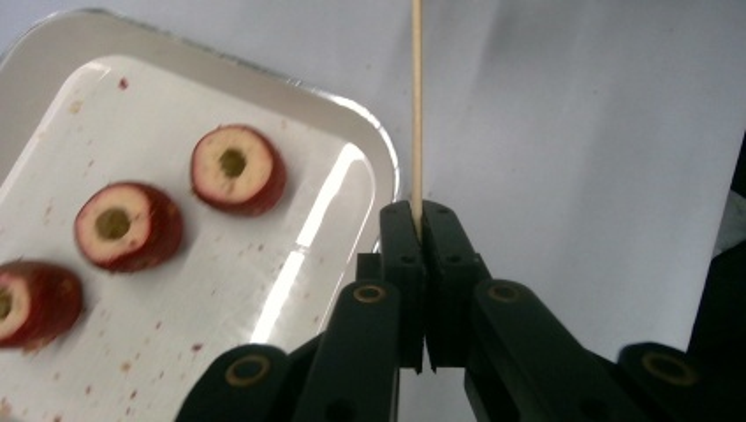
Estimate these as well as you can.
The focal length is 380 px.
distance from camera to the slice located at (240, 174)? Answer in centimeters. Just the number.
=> 12.5
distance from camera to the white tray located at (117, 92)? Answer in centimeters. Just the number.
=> 15.0
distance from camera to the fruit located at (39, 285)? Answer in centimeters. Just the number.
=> 12.1
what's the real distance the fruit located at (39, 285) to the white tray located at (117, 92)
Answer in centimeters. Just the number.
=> 7.7
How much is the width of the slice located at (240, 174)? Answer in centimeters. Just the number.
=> 2.9
